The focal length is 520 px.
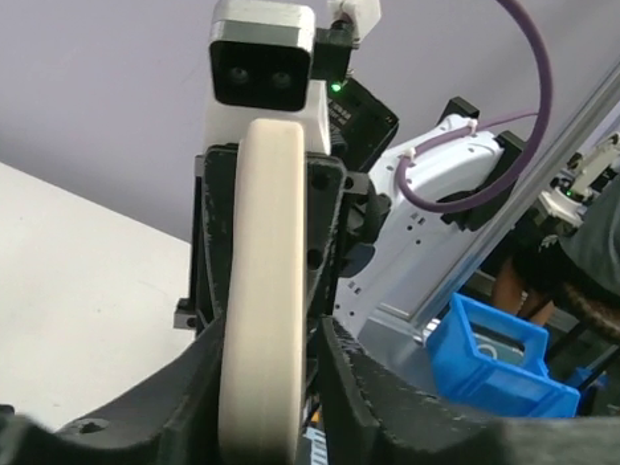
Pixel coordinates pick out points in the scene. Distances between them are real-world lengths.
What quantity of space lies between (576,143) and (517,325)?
0.341 meters

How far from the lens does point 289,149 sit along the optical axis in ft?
0.364

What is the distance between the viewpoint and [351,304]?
58.3 centimetres

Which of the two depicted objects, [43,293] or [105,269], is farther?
[105,269]

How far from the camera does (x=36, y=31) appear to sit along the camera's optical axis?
29.90 inches

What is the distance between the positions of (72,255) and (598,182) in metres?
2.053

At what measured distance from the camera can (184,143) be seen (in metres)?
0.839

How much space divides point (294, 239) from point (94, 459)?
6.2cm

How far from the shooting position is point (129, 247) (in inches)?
31.21

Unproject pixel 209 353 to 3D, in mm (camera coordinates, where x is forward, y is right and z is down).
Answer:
(109, -22, 26)

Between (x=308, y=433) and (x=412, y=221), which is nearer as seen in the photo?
(x=412, y=221)

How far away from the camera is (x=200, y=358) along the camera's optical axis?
0.347 ft

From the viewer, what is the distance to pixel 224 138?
0.791ft

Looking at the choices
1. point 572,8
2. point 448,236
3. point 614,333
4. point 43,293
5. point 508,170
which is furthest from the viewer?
point 614,333

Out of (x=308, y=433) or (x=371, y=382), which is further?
(x=308, y=433)

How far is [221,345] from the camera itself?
11.6 cm

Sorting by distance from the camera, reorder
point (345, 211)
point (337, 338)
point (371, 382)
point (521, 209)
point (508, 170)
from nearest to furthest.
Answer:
point (371, 382), point (337, 338), point (345, 211), point (508, 170), point (521, 209)

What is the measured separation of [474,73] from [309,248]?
62.4 centimetres

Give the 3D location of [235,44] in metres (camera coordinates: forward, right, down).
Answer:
(0.205, -0.029, -0.073)

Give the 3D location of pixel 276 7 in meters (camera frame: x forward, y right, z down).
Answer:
(0.212, -0.014, -0.089)

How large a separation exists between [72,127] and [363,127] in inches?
26.92

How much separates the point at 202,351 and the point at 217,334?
1.4 centimetres

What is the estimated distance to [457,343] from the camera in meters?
0.856
